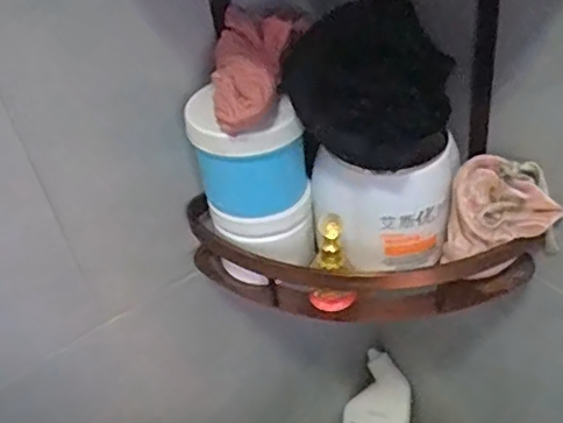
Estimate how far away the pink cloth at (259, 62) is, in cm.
45.3
